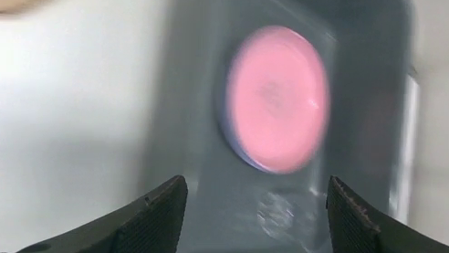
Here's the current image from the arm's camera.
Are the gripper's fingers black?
Yes, the gripper's fingers are black.
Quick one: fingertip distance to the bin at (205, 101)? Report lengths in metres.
0.174 metres
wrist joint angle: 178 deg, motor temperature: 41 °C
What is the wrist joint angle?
The wrist joint angle is 178 degrees.
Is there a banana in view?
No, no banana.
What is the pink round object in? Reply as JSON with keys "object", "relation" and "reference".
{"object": "pink round object", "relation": "in", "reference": "dark grey container"}
